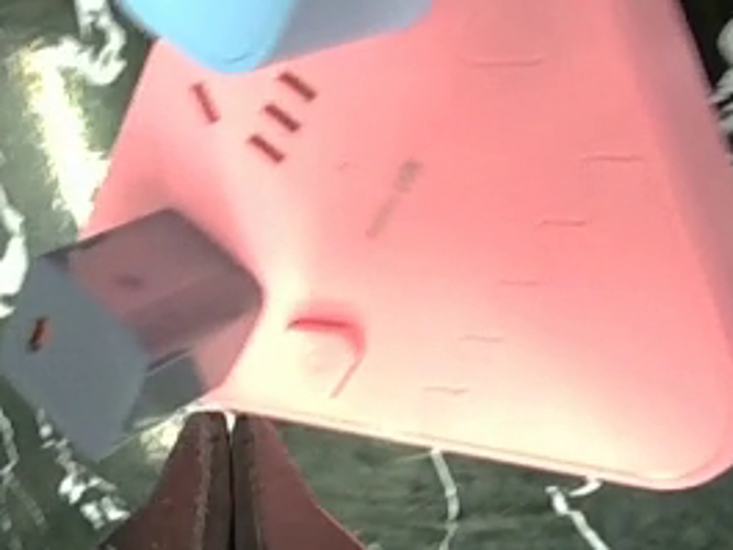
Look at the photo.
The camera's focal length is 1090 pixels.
Guess how far the surface at 535,172 is from the lens. around 160mm
In terms of depth, which comes first from the camera: the surface at 377,518 or the surface at 349,316? the surface at 349,316
How far is the surface at 139,421 from me, looking through this camera? around 176mm
Can you tell me which is farther away, the surface at 17,197 or the surface at 510,48? the surface at 17,197
